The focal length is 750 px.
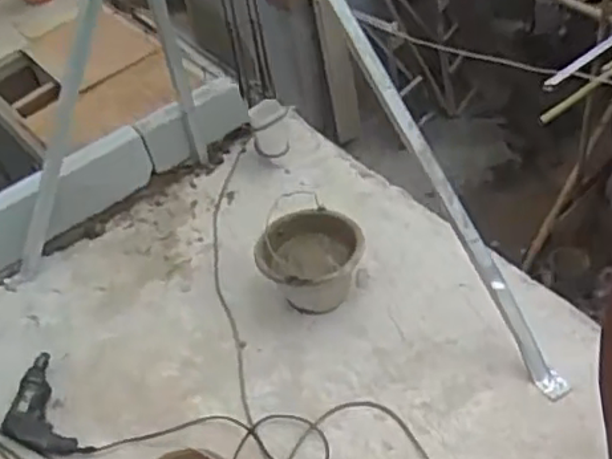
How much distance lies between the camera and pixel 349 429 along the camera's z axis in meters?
1.559

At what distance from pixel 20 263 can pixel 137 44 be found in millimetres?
1004

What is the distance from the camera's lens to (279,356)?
1734mm

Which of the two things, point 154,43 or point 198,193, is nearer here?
point 198,193

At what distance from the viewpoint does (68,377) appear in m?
1.704

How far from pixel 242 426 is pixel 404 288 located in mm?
499

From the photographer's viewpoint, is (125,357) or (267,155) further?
(267,155)

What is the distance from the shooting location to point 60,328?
1.842 meters

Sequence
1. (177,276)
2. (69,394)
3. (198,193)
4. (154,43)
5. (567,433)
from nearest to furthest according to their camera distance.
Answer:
1. (567,433)
2. (69,394)
3. (177,276)
4. (198,193)
5. (154,43)

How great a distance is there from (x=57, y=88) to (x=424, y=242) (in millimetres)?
1512

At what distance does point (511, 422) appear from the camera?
152.0cm

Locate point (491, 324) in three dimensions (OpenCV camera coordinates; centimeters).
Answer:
(41.0, 21.0, 165.5)

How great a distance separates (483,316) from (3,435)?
3.530 feet

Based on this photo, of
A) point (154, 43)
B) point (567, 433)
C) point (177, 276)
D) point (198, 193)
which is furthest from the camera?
point (154, 43)

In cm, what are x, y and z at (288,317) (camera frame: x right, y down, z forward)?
(-4.1, 21.4, 181.5)

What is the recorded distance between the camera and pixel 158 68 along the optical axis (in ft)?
8.052

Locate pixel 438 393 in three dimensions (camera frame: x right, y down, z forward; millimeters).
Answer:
(280, 347, 1581)

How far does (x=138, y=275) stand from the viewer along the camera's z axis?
6.234 feet

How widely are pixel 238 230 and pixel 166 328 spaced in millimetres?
347

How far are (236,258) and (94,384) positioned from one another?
1.574 ft

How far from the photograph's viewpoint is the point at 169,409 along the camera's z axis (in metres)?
1.629

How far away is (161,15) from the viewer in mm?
2150

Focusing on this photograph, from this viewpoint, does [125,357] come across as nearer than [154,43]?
Yes
